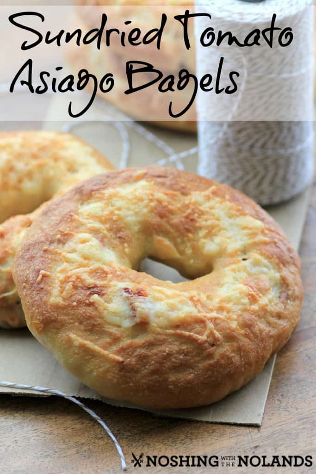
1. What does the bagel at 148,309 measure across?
About 0.113 metres
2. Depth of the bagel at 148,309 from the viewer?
About 0.361 metres
